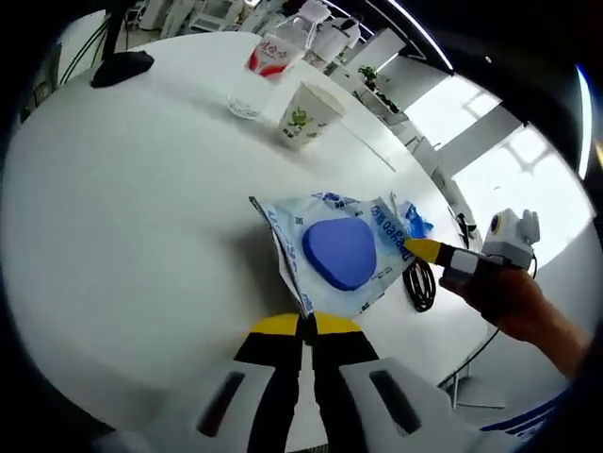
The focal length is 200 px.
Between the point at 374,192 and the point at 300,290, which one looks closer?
the point at 300,290

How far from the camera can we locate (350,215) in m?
0.228

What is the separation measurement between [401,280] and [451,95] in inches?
181.09

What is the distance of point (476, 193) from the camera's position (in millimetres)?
1979

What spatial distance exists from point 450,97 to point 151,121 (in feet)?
15.452

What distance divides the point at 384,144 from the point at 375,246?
568 mm

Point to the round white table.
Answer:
(113,217)

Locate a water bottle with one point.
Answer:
(268, 58)

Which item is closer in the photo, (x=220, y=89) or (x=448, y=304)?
(x=220, y=89)

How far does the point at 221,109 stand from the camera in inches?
8.12

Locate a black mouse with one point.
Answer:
[122, 68]

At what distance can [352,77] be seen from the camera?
239.7 centimetres

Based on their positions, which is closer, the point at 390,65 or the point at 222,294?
the point at 222,294

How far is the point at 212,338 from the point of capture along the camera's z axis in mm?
102

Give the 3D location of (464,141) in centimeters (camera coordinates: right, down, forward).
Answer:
(252.9, -134.9, 224.3)

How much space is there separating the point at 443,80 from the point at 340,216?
5.226 meters

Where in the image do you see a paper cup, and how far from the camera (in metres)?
(303, 114), 0.209 metres

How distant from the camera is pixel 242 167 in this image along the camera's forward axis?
18.6cm

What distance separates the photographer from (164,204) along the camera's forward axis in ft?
0.396

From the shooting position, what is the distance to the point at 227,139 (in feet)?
0.624

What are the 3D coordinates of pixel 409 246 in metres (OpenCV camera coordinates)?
(0.120, 0.026, 0.213)
